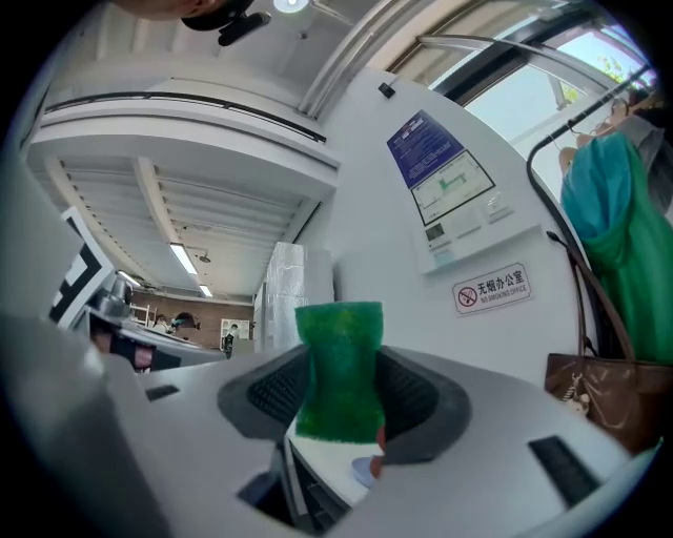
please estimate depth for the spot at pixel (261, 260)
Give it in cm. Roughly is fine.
324

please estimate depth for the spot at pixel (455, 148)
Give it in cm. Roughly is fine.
47

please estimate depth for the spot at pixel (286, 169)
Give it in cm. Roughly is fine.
116

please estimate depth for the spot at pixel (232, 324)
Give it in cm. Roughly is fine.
521

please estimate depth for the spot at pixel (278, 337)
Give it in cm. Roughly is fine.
72

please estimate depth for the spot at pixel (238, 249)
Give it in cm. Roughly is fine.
273

